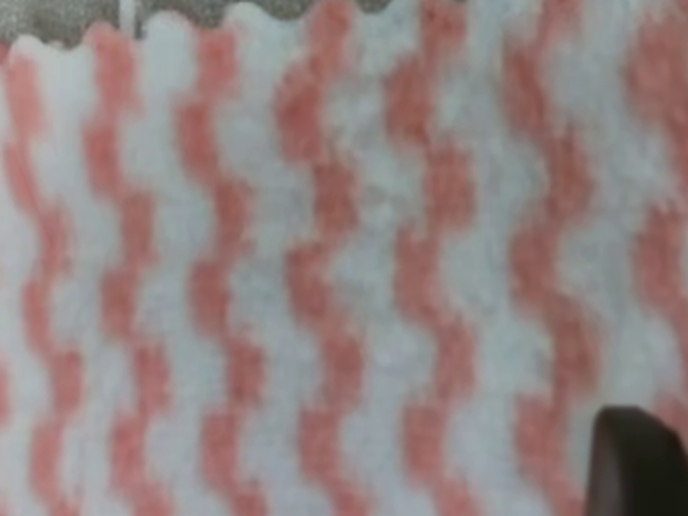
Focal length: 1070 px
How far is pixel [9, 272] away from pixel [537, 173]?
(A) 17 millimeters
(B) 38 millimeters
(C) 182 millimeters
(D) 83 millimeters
D
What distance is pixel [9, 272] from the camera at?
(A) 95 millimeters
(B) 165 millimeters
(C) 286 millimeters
B
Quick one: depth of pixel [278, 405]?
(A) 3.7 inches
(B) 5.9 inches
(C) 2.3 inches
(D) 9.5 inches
B
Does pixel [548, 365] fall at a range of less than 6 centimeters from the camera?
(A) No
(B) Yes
A
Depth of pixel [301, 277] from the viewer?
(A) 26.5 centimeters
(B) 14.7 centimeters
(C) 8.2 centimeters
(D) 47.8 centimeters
B
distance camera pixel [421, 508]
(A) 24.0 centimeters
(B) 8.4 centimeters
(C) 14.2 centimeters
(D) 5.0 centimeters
C
